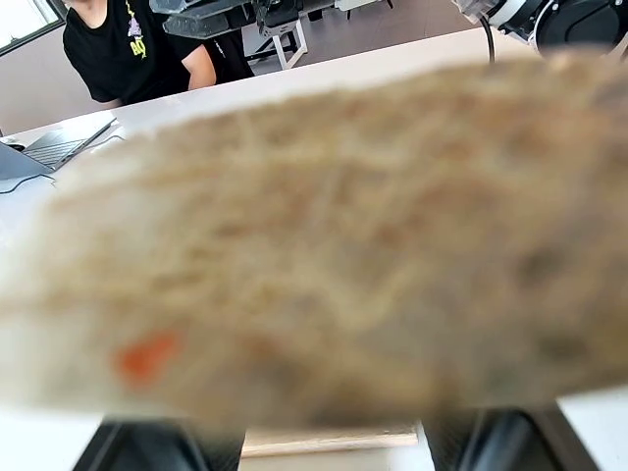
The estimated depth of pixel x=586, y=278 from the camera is 7.3 cm.
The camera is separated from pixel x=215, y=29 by 21.5 cm.
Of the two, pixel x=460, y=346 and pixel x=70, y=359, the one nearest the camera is pixel x=460, y=346.
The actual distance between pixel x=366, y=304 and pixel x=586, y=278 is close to 5.5 cm.
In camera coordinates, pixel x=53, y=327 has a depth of 9.1 cm.
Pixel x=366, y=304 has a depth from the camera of 7.0 cm.
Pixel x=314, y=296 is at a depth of 7.2 cm.
